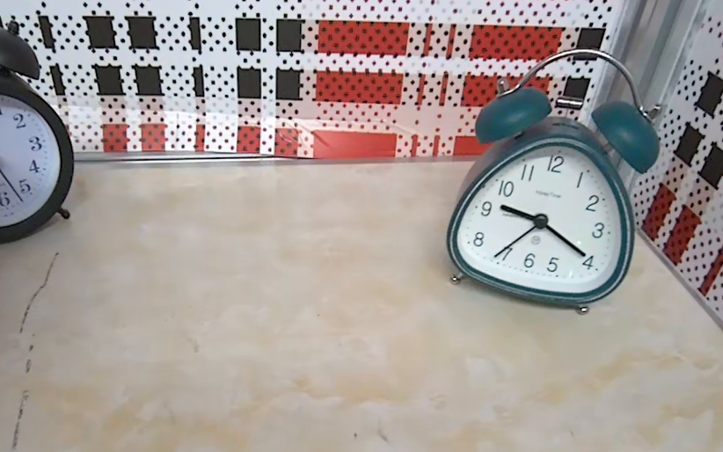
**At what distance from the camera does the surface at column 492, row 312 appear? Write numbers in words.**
thirty-three centimetres

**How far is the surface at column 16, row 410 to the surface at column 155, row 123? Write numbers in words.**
twenty-nine centimetres

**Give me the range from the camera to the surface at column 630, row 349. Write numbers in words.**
thirty-two centimetres

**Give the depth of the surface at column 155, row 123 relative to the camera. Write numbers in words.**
forty-eight centimetres

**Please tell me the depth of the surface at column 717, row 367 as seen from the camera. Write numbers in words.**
thirty-one centimetres

